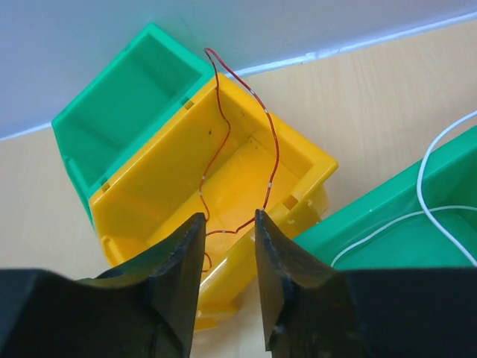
Prompt: The green bin at (154,76) — how far ahead of the fingertips along the approach axis in inches? Answer in a sentence.
Response: It's 8 inches.

Prompt: Quick check: fingertips to the yellow bin at (150,197), along the approach axis, how far in inches? Tell me briefly.
Response: 3 inches more.

Prompt: Give the horizontal offset in the image from the fingertips to the green bin at (154,76). (Unit: inches) Tell me briefly.
Response: 3 inches left or so.

Prompt: I'm aiming for the yellow bin at (150,197): left or right from here? Tell me briefly.
Response: Left!

